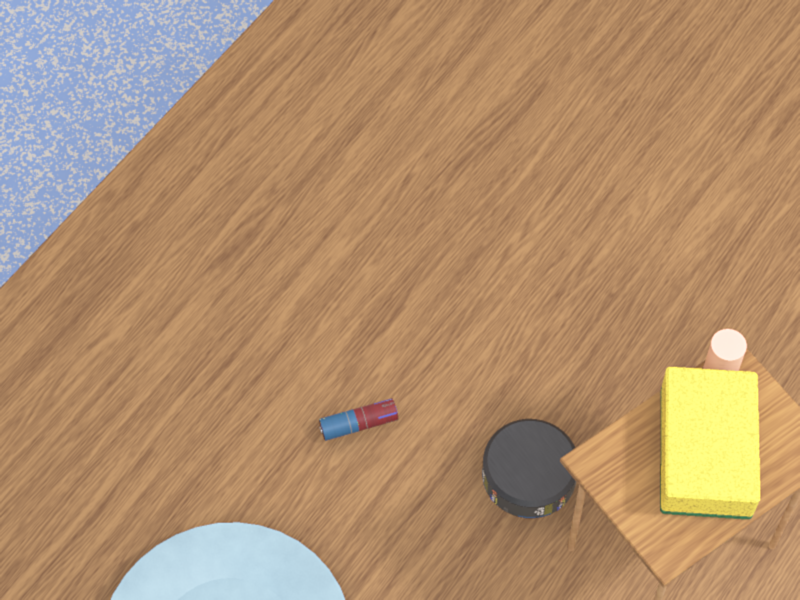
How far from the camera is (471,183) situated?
1.750 metres

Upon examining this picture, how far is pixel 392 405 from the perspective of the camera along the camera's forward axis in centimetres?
161.5

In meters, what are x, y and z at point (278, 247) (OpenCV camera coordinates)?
(-0.117, -0.051, 1.719)

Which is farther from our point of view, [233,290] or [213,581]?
[233,290]

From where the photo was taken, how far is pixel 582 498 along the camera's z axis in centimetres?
145.9

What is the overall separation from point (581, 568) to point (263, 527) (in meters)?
0.282

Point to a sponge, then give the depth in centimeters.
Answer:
(709,443), 135.5 centimeters

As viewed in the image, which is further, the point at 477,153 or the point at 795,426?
the point at 477,153

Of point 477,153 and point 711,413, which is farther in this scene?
point 477,153

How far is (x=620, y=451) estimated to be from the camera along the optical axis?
1.395 metres

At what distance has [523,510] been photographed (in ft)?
5.132

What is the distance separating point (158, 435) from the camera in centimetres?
162.7

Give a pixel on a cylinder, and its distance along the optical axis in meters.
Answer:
[726, 351], 1.384 meters

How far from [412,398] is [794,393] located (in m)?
0.352

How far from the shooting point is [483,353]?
166.2 cm

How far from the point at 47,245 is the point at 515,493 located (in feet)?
1.715

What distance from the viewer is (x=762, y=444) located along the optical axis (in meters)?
1.396

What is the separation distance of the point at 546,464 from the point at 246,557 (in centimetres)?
27.6

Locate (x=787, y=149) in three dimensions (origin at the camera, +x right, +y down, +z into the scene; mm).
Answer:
(384, -149, 1764)
